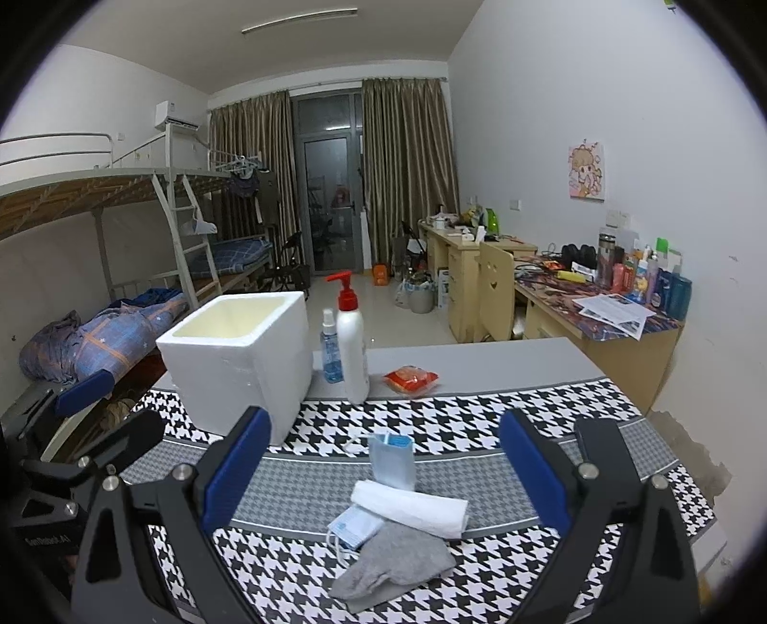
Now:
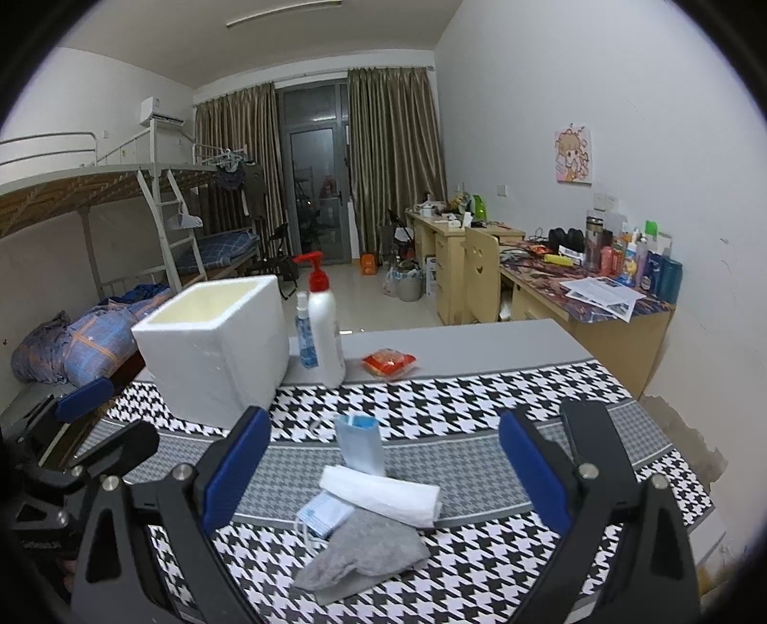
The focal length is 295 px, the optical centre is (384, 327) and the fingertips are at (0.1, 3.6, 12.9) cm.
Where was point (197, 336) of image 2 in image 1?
[229, 352]
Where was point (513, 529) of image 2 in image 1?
[531, 539]
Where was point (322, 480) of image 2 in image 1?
[353, 494]
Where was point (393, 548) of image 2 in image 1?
[424, 558]
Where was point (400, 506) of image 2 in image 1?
[430, 519]
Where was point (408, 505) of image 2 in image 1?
[437, 518]
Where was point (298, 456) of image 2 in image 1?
[326, 471]
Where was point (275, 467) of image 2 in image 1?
[303, 481]
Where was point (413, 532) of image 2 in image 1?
[442, 543]
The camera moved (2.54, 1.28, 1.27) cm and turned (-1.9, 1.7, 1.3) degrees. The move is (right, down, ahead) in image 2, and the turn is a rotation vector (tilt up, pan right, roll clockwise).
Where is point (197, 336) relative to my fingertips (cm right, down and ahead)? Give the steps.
Same point in image 1: (229, 352)
Lens distortion: too large to triangulate
Depth ≈ 28.1 cm
Right of the camera ≈ -20.8 cm
Down from the camera ≈ 1.1 cm
From the fingertips = (right, down, depth) - fingertips = (-20.8, 1.1, 28.1) - (0.1, 3.6, 12.9) = (-20.9, -2.5, 15.2) cm
Between the fingers? no
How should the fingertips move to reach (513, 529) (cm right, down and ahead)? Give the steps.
Same point in image 1: (531, 539)
Lens distortion: too large to triangulate
Depth ≈ 21.1 cm
Right of the camera ≈ 12.3 cm
Down from the camera ≈ 19.2 cm
From the fingertips = (right, down, depth) - fingertips = (12.3, 19.2, 21.1) - (0.1, 3.6, 12.9) = (12.2, 15.6, 8.2) cm
Between the fingers? no
